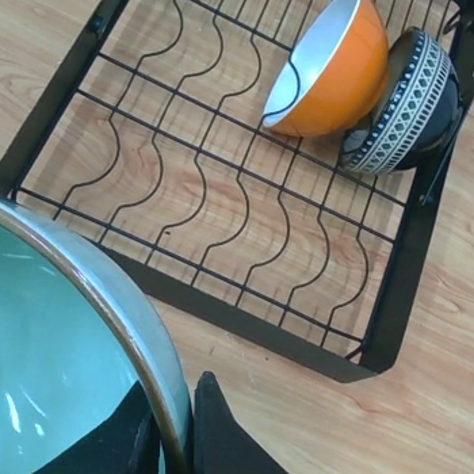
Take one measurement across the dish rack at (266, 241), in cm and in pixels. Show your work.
Actual span ~ 29.2 cm
Edge pixels: (63, 59), (434, 224)
Apparent span = sqrt((434 - 63)**2 + (224 - 59)**2) = 406 px
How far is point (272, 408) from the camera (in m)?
0.432
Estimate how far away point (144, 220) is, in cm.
44.4
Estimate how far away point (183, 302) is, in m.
0.411
